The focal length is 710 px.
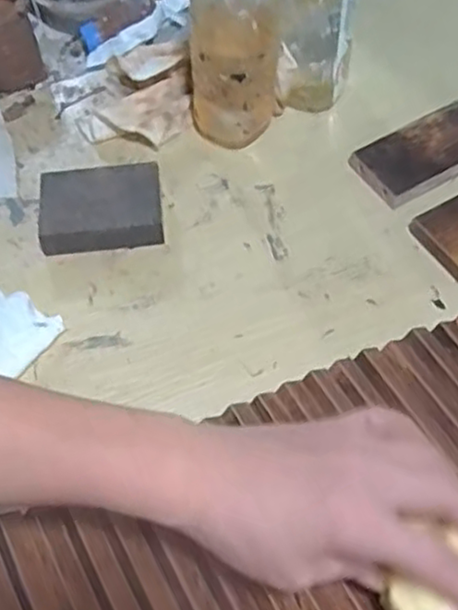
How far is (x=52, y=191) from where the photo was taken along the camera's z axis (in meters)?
0.596

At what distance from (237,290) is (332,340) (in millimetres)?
84

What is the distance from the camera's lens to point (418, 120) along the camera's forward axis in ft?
2.110

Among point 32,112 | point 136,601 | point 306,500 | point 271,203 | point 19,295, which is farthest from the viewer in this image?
point 32,112

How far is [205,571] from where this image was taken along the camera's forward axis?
38.1 cm

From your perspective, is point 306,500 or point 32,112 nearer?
point 306,500

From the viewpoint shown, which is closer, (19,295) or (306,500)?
(306,500)

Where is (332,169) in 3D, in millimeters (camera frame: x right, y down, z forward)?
(88, -115, 635)

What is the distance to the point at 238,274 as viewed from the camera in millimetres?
568

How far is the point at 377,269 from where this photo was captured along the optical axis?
1.863 feet

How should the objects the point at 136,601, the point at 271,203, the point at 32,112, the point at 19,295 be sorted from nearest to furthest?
the point at 136,601, the point at 19,295, the point at 271,203, the point at 32,112

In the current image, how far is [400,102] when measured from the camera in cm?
68.2

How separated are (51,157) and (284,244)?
22.8 centimetres

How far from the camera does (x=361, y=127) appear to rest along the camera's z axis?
0.663m

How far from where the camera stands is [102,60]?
0.716m

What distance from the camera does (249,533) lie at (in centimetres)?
30.6

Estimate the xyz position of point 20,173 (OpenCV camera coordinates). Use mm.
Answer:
(-185, -114, 634)

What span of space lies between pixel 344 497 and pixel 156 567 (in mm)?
141

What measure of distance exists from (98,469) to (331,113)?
1.541 feet

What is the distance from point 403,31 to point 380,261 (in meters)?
0.322

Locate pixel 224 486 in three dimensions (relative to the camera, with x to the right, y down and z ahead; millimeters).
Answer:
(-2, 81, 308)

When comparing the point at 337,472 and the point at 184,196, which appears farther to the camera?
the point at 184,196

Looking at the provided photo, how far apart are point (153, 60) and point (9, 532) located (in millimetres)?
431
